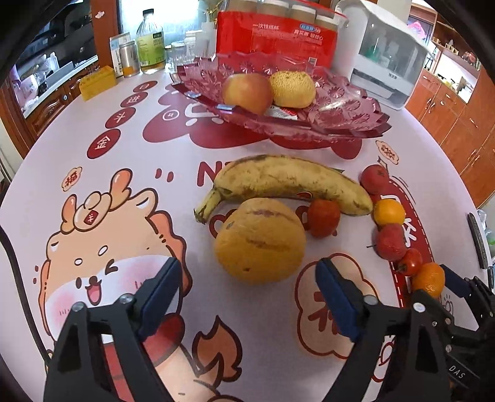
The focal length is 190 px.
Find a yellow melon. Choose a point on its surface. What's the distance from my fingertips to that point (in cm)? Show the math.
Where the fingertips would meet: at (245, 259), depth: about 13.1 cm
Yellow melon: at (260, 243), depth: about 9.2 cm
Forward = object depth - fingertip depth = 9.2 - 13.1 = -3.9 cm
Right of the fingertips: about 0.7 cm
Down from the fingertips: about -1.8 cm
Total distance = sqrt(forward^2 + right^2 + down^2) = sqrt((-3.9)^2 + 0.7^2 + (-1.8)^2) = 4.4 cm
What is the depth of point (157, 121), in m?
0.225
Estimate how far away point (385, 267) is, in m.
0.140
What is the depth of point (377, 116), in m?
0.174
